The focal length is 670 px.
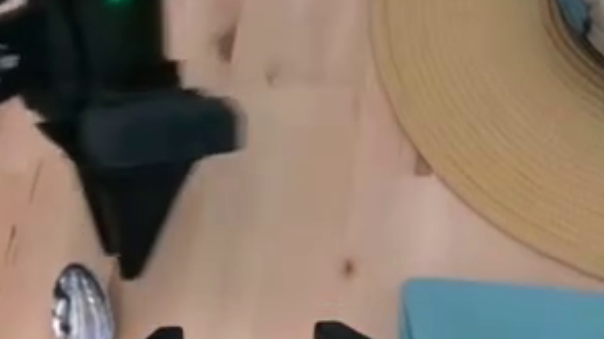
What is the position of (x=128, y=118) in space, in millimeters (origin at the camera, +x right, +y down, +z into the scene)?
(-63, -19, 236)

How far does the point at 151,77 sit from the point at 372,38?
0.190 meters

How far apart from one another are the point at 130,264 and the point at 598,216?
0.244 metres

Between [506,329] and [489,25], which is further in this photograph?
[489,25]

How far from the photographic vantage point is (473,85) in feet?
1.368

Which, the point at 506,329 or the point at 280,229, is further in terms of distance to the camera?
the point at 280,229

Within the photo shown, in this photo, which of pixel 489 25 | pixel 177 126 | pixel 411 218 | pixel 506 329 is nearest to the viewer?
pixel 177 126

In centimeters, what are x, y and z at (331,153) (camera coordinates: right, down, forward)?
(1.6, -0.9, 41.3)

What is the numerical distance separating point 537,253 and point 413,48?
14.5 cm

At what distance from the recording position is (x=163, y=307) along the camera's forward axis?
0.383 meters

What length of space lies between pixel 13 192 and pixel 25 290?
74 millimetres

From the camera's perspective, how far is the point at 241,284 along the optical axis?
1.257 feet

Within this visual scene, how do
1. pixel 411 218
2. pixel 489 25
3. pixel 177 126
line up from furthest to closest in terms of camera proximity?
1. pixel 489 25
2. pixel 411 218
3. pixel 177 126

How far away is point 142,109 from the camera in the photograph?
239 mm

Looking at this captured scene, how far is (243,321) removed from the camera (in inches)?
14.69

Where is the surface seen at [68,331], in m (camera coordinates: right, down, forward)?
(-0.136, 0.094, 0.367)

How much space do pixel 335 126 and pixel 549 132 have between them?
11.7cm

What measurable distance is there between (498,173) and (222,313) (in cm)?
17.2

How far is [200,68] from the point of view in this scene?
0.452 m

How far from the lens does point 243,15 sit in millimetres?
466

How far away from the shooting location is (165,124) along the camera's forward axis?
9.51 inches

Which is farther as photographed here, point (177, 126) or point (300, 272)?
point (300, 272)

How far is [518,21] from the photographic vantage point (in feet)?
1.417
